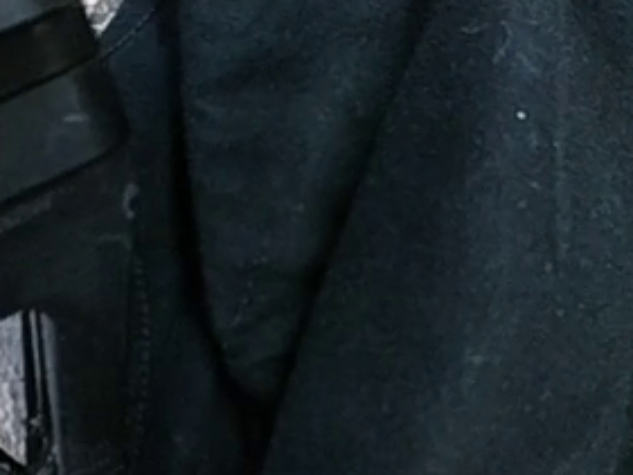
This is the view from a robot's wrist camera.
Prompt: Is pixel (397, 14) more distant from the camera than 9 inches? (Y/N)
Response: N.

Prompt: What's the distance from my viewpoint to pixel (48, 345)?
Response: Roughly 3.4 inches.

Prompt: Would you say pixel (591, 361) lies more than 2.2 inches from where the camera is? (Y/N)
Response: Y.

Prompt: Pixel (550, 190) — depth?
Response: Roughly 4.3 inches.

Prompt: I'd like to know the distance between pixel (487, 147) and pixel (591, 361).
Response: Roughly 1.4 inches.

Prompt: Is distance camera to pixel (456, 219) smaller than 3.2 inches? (Y/N)
Response: N.

